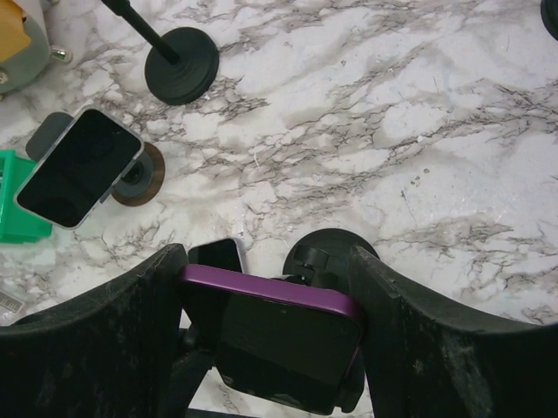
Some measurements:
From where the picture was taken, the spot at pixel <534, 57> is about 36 cm away.
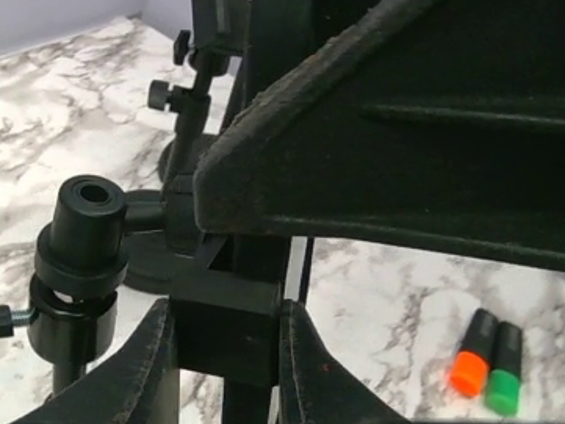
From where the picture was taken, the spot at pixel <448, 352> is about 54 cm away.
